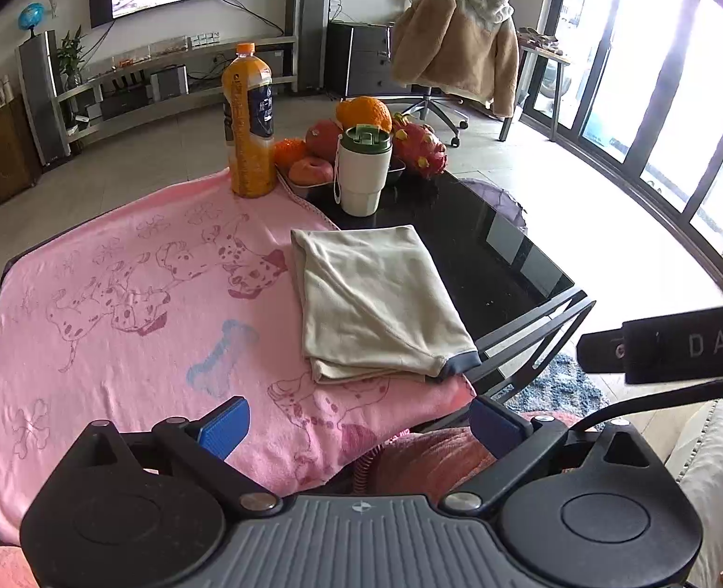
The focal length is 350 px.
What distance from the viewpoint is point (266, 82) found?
0.460 meters

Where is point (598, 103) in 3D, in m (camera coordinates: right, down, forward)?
(1.660, -1.383, 1.772)

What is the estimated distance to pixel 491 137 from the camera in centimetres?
188.4

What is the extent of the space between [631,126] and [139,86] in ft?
10.473

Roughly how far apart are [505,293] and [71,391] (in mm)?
602

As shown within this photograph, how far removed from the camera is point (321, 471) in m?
0.298

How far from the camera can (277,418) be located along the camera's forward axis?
32.6 cm

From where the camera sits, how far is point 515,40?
1.228 m

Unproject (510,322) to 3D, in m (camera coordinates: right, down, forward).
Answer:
(0.202, 0.037, 0.443)

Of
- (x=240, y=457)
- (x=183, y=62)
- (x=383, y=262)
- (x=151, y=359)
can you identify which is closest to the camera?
(x=240, y=457)

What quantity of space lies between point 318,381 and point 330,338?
1.99 inches

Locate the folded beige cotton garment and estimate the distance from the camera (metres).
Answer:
(374, 300), 0.410 metres

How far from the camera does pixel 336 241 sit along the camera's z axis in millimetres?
477

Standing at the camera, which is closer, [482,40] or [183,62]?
[482,40]

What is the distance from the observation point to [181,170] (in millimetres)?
1407

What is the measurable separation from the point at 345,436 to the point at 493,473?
10.81 inches

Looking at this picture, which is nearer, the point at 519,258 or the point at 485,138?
the point at 519,258

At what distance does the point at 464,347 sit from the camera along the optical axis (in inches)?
14.89
